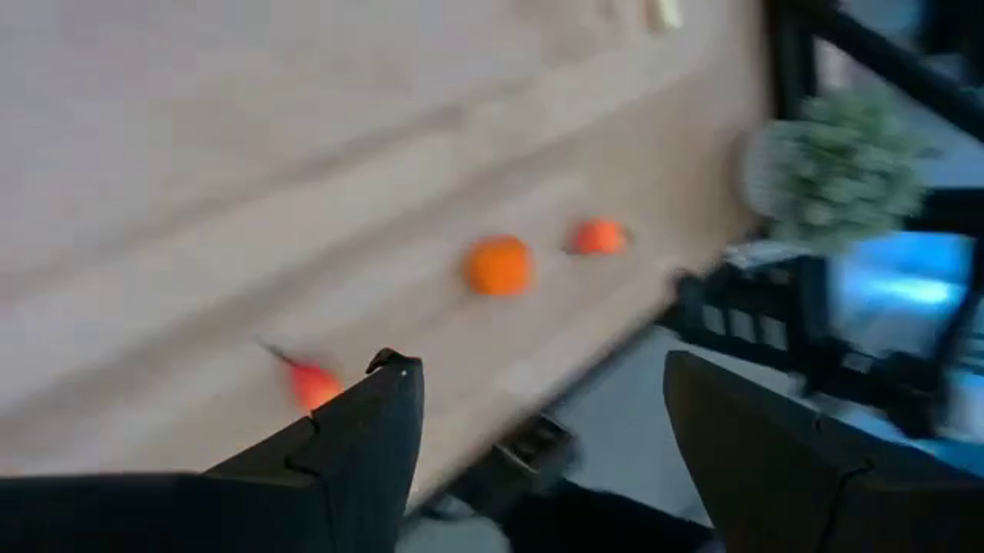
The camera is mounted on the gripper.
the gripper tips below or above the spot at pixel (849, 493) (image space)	above
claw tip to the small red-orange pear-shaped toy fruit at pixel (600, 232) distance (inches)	11
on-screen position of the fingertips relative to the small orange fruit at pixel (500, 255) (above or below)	below
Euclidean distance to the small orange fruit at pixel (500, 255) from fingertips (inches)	9
